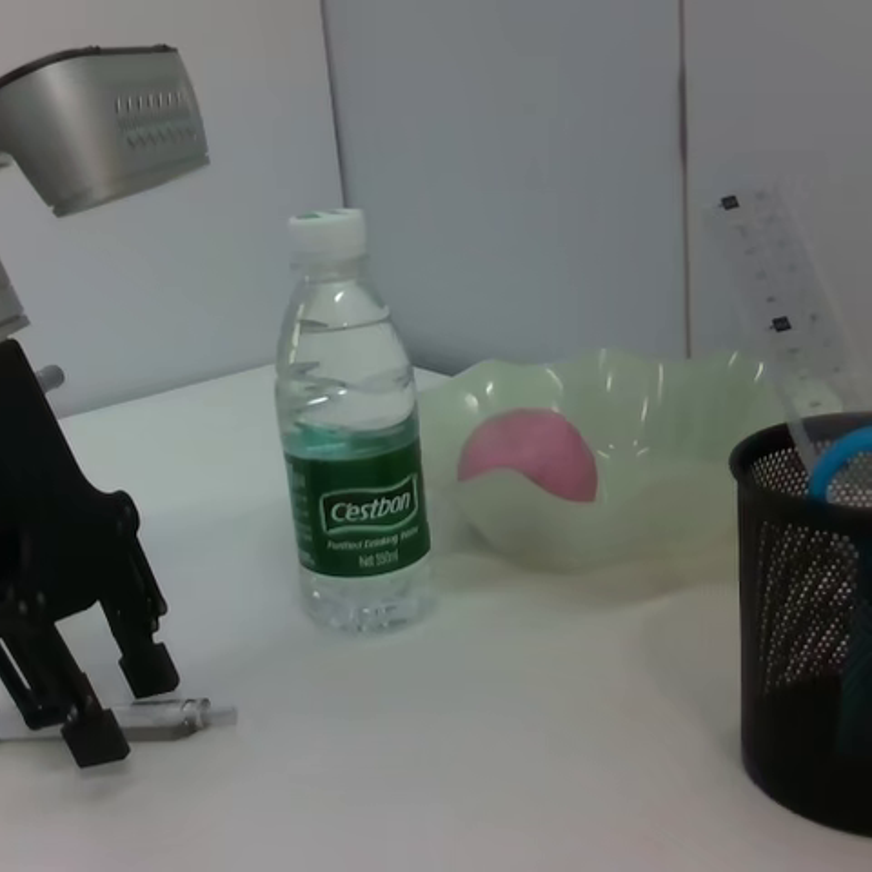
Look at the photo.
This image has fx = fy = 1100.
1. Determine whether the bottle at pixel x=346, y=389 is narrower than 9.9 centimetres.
yes
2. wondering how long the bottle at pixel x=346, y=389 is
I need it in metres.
Estimated 0.178 metres.
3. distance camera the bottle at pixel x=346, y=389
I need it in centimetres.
About 44.2 centimetres.
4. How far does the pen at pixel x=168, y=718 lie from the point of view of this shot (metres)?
Estimated at 0.423 metres.
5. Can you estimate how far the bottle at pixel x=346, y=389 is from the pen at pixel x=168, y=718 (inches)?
The distance is about 5.7 inches.
